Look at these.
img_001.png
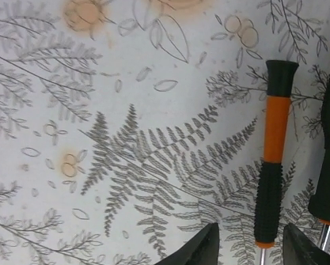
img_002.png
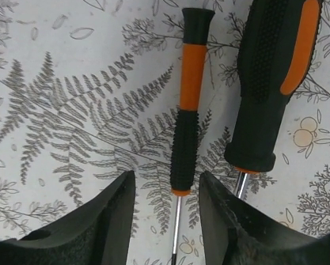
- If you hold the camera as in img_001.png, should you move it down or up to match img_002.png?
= down
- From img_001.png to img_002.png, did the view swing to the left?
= no
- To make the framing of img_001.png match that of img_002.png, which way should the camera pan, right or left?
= right
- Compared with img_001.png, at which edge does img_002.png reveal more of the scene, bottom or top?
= bottom
